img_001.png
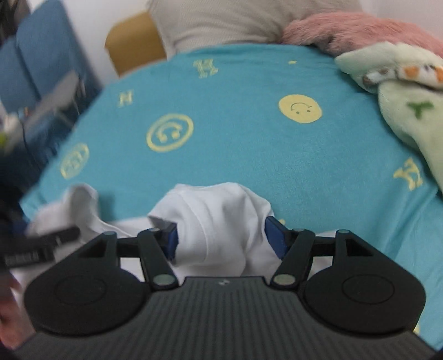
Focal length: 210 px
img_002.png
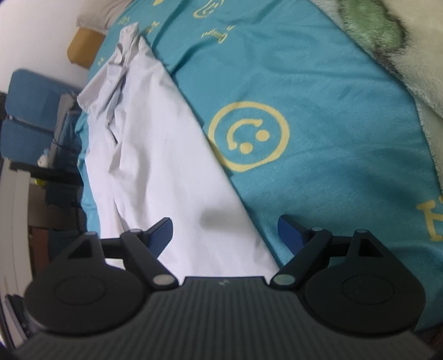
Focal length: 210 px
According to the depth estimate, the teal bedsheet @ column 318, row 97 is 16.7 cm from the camera.
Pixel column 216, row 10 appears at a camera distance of 29.3 cm.
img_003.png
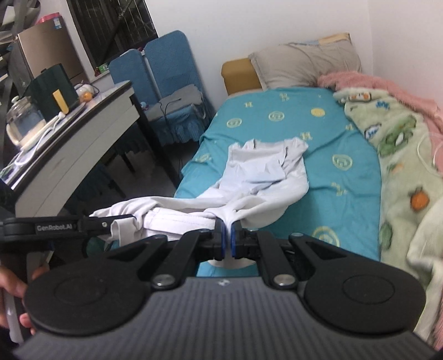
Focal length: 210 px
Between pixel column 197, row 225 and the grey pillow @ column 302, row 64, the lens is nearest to pixel column 197, row 225.
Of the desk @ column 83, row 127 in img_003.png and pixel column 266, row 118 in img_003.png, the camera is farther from pixel column 266, row 118 in img_003.png.
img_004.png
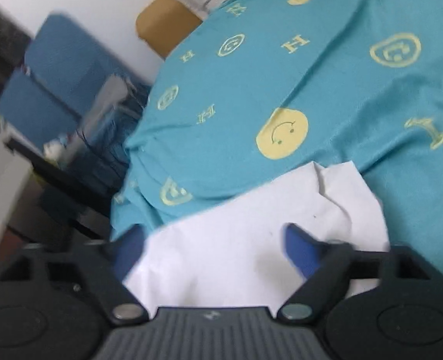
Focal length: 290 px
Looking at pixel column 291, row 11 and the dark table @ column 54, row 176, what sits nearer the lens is pixel column 291, row 11.
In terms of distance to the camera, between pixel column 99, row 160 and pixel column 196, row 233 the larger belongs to pixel column 99, row 160.
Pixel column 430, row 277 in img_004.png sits 6.4 cm from the camera.
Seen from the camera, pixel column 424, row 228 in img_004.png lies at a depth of 17.8 cm.
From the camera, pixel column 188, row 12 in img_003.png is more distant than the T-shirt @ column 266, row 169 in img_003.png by 51.5 cm.
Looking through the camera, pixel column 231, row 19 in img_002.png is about 25.2 cm away.
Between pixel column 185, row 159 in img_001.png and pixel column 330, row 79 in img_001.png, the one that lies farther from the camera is pixel column 330, row 79 in img_001.png.
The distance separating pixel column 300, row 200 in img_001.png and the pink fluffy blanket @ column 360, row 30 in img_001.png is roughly 33.6 cm.
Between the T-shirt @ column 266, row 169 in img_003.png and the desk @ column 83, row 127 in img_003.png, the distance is 69.1 cm.
